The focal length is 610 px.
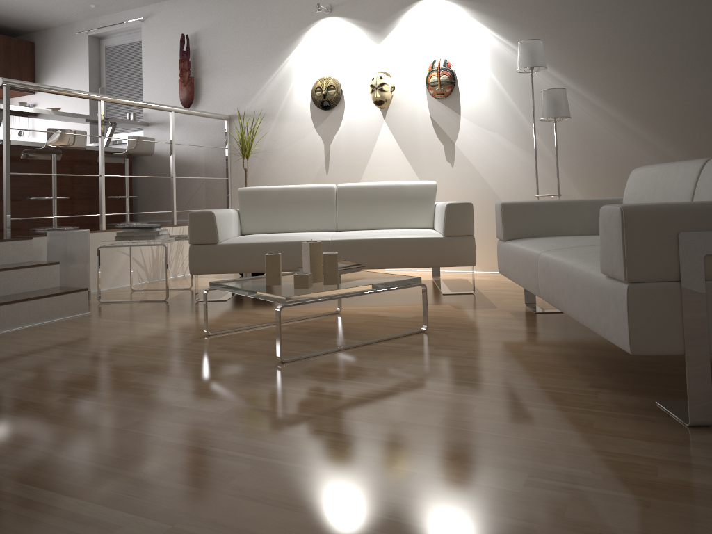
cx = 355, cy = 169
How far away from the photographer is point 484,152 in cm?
487

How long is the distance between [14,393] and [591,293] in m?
1.92

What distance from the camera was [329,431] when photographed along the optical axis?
163cm

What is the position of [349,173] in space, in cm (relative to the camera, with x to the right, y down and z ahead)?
(-6, 3, 542)

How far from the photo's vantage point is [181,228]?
211 inches

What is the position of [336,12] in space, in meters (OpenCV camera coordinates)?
(-0.17, -1.42, 5.53)

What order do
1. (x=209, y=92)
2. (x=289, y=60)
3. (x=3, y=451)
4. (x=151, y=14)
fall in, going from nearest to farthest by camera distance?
(x=3, y=451)
(x=289, y=60)
(x=209, y=92)
(x=151, y=14)

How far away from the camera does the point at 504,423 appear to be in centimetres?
165

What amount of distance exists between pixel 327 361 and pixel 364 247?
4.67 feet

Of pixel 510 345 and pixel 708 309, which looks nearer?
pixel 708 309

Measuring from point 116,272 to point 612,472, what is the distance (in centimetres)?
416

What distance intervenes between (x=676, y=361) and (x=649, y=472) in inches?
39.0

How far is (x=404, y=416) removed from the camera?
1726mm

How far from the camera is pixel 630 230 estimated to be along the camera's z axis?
1.60m

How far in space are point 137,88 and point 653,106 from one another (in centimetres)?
524

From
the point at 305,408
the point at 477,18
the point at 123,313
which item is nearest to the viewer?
the point at 305,408

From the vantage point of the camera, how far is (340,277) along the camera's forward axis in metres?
2.89

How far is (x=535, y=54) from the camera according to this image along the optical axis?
412cm

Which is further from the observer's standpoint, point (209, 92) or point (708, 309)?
point (209, 92)

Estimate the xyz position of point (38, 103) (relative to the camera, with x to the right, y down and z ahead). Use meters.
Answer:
(-3.86, -0.81, 7.40)

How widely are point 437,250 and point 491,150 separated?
143 centimetres

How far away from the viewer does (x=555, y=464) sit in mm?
1388
